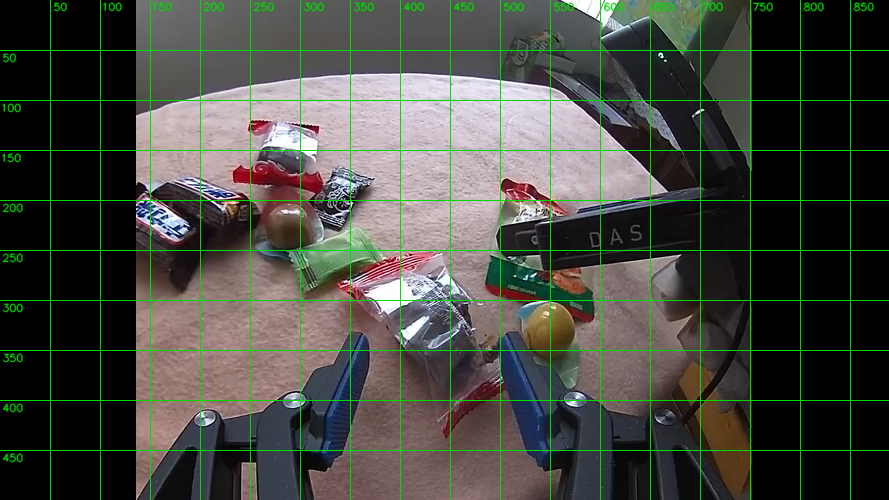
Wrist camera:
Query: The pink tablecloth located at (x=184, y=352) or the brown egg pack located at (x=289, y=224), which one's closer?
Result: the pink tablecloth
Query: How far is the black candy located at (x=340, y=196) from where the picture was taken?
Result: approx. 18.1 cm
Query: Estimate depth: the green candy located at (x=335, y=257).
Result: approx. 15.3 cm
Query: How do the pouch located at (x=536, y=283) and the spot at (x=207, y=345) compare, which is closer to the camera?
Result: the spot at (x=207, y=345)
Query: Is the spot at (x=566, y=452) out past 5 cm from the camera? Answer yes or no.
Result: yes
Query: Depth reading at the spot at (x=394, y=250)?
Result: approx. 17.3 cm
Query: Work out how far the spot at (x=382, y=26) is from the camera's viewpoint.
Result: approx. 61.8 cm
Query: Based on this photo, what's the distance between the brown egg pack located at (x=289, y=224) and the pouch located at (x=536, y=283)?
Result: approx. 14.1 cm
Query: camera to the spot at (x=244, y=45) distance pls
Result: approx. 48.1 cm
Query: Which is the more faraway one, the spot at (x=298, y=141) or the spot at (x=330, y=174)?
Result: the spot at (x=330, y=174)
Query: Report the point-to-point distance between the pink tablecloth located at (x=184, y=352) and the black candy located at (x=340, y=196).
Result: approx. 12.5 cm
